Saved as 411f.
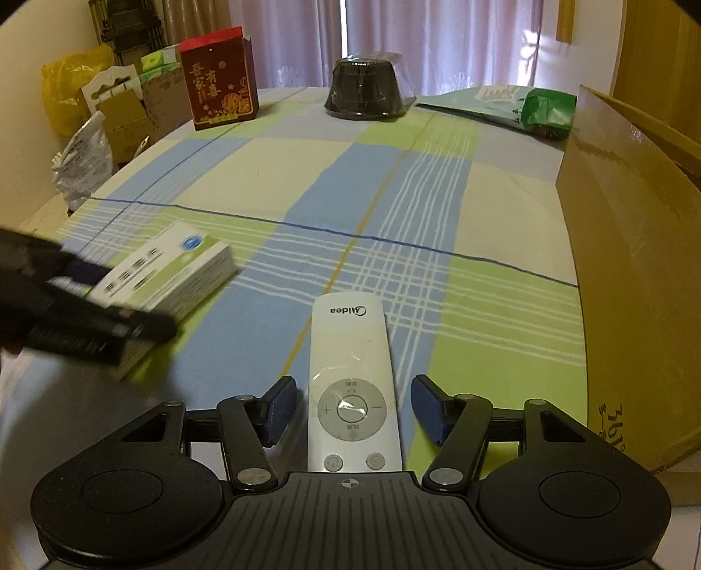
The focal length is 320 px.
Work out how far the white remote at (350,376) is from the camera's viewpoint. 5.6 inches.
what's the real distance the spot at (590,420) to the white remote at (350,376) 5.4 inches.
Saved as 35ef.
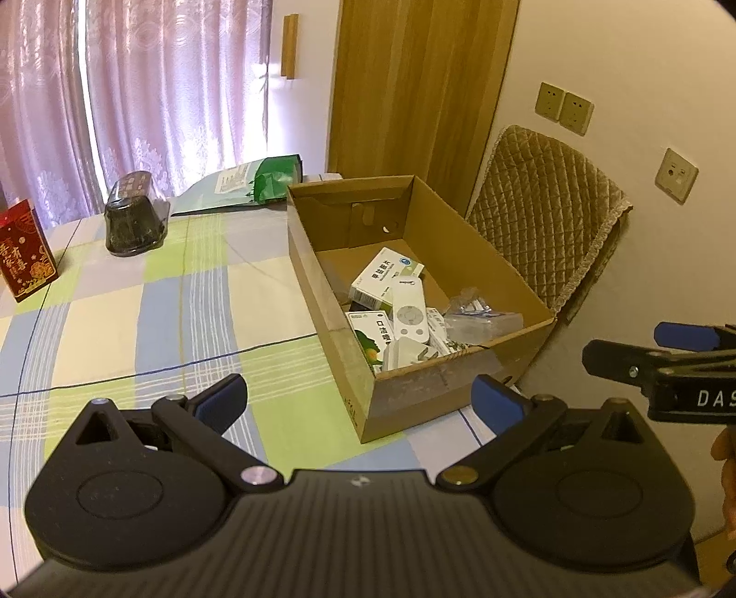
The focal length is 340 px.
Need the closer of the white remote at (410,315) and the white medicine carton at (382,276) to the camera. The white remote.
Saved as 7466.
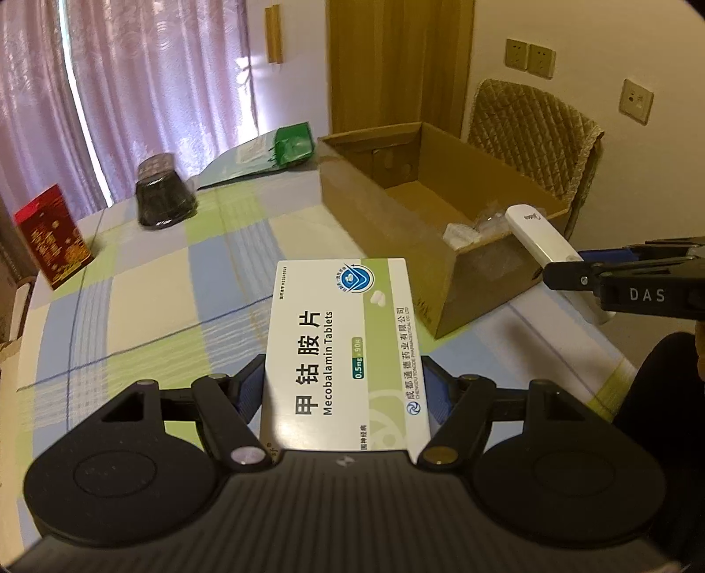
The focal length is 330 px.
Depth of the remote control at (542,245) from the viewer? 8.0 inches.
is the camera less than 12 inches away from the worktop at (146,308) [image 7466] No.
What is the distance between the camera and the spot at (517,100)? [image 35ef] 30.0 inches.
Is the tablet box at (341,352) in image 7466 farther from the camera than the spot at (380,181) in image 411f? No.
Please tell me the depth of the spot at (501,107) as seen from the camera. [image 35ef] 32.3 inches.
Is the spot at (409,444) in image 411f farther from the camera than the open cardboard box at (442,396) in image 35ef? No.
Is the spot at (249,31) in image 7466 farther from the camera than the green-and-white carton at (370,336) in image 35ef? Yes.
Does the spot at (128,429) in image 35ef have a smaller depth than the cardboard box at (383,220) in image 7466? Yes.
